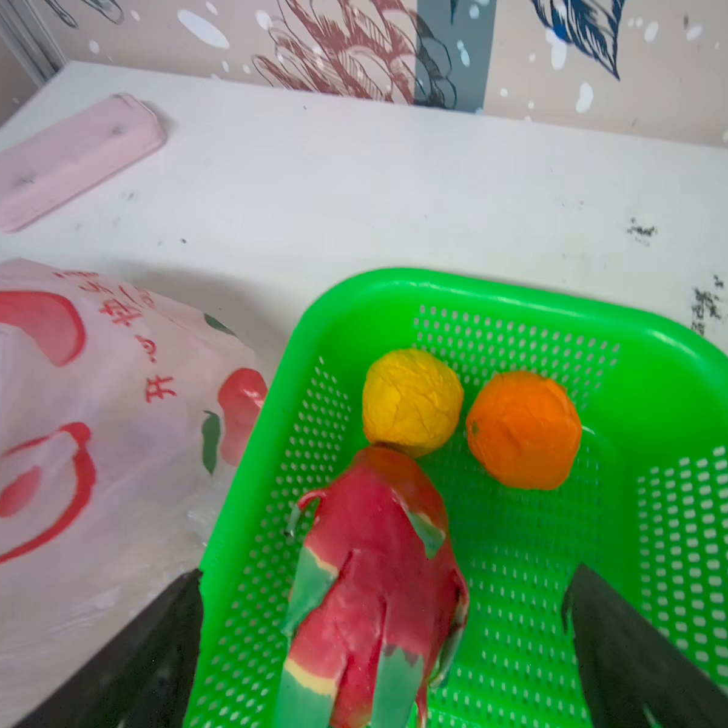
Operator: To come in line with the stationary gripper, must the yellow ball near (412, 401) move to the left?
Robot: Yes
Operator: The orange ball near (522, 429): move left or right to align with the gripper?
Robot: left
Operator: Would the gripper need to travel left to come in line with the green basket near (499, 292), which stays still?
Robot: No
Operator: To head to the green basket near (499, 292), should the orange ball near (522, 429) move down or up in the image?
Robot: up
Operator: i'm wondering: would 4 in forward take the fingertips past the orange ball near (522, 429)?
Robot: No
